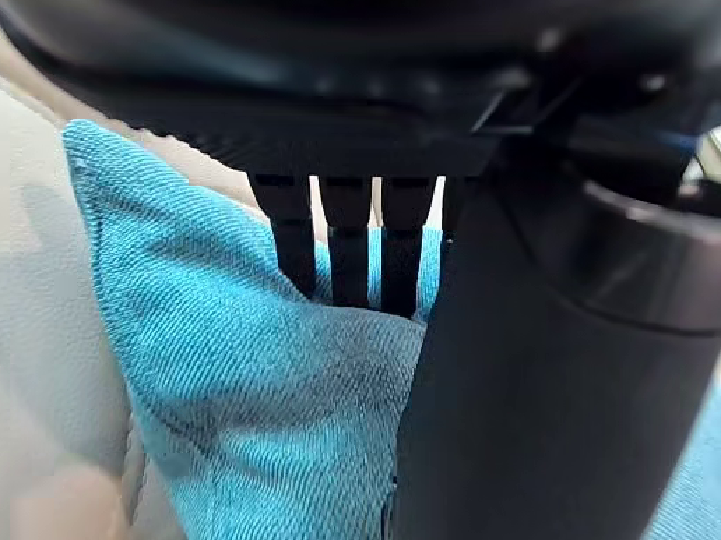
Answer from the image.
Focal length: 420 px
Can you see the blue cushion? yes
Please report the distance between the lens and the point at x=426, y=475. roughly 0.067 m
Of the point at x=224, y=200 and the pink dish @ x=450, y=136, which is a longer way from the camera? I don't see any pink dish in this image.
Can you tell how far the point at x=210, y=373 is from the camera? roughly 0.110 m
